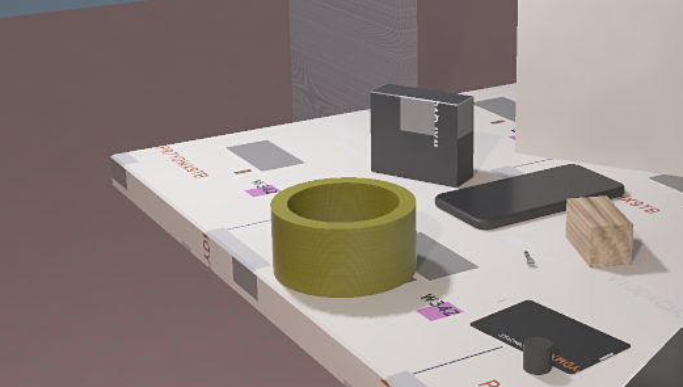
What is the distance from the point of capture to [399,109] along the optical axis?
101.8 cm

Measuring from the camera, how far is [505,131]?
1.148 m

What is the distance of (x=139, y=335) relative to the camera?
95.02 inches

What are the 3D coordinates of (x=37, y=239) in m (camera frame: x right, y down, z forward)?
(-0.680, 0.102, 2.876)

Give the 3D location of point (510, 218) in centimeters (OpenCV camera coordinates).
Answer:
(12.5, 1.9, 93.2)

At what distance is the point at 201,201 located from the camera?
998 mm

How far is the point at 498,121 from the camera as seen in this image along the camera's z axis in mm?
1179

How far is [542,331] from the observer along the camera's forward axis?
769mm

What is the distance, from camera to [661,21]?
3.252 feet

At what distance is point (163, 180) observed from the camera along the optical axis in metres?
1.046
